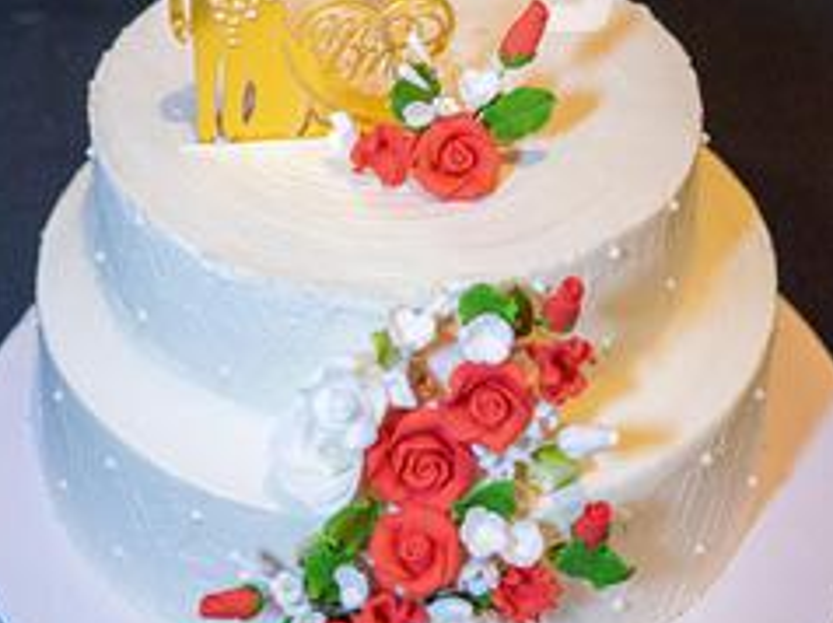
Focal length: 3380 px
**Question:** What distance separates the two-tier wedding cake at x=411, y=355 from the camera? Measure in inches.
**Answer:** 51.2 in

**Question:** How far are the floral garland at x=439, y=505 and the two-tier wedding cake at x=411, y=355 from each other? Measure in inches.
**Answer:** 2.4 in

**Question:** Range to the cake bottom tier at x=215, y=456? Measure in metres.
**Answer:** 1.339 m

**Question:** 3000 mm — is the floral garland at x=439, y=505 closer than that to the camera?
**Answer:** yes

